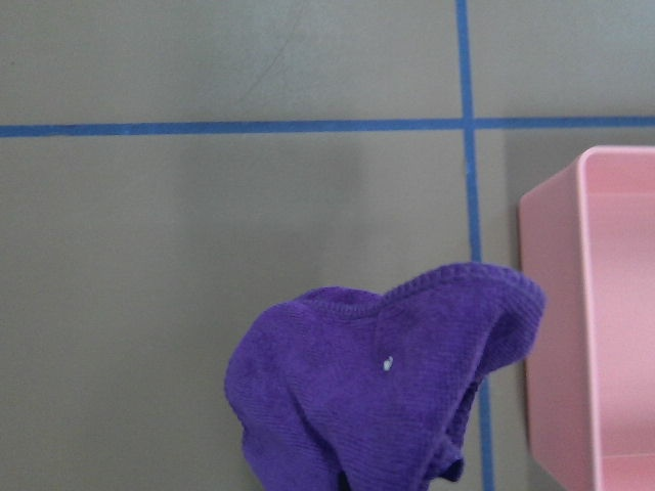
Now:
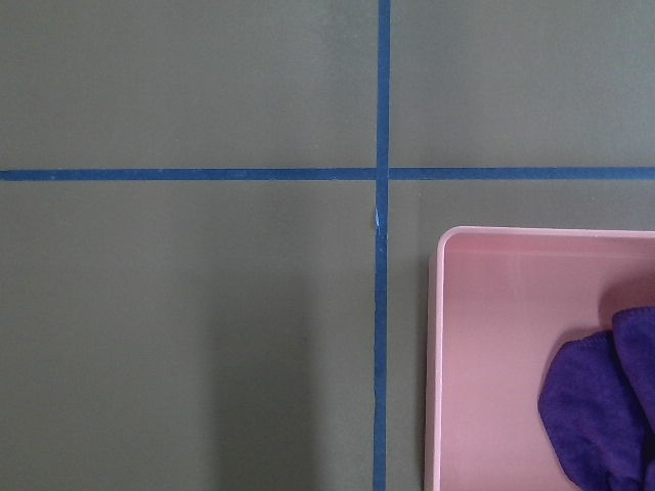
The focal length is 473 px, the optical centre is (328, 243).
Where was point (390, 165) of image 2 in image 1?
[475, 115]
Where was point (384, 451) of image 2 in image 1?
[489, 394]
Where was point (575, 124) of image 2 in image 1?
[635, 78]
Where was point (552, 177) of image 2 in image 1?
[619, 126]
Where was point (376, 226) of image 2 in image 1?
[466, 175]
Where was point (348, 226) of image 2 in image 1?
[439, 175]
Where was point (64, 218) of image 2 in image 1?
[139, 174]
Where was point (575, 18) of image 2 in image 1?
out of view
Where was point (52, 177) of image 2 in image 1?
[123, 131]
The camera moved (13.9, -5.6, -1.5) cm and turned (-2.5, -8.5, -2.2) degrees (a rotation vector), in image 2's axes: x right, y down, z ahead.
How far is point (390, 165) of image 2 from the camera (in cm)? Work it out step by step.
Same point in image 1: (475, 115)
Lens distortion: small
With the camera's turn undone = (475, 115) rotated by (2.5, 8.5, 2.2) degrees = (565, 91)
Parallax in x = 565 − 390 = 175 px
Pixels from centre = 565 − 328 = 237 px
Depth = (focal length × move right − pixels from centre × move ahead) ÷ parallax = (473 × 13.9 − 237 × (-1.5)) ÷ 175 = (6574.7 − (-355.5)) ÷ 175 = 6930.2 ÷ 175 = 39.6 cm
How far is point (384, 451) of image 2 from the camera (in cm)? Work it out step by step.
Same point in image 1: (489, 394)
Lens distortion: small
With the camera's turn undone = (489, 394) rotated by (2.5, 8.5, 2.2) degrees = (563, 388)
Parallax in x = 563 − 384 = 179 px
Pixels from centre = 563 − 328 = 235 px
Depth = (focal length × move right − pixels from centre × move ahead) ÷ parallax = (473 × 13.9 − 235 × (-1.5)) ÷ 179 = (6574.7 − (-352.5)) ÷ 179 = 6927.2 ÷ 179 = 38.7 cm
